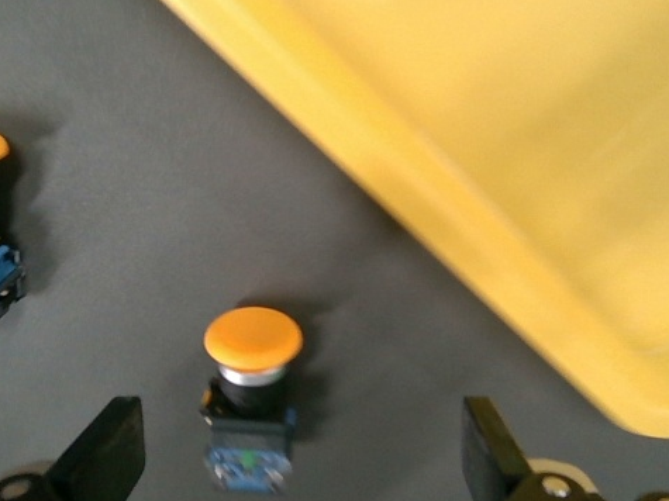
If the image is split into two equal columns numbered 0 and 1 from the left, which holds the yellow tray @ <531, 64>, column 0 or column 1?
column 1
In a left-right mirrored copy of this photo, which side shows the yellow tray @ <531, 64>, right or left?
left
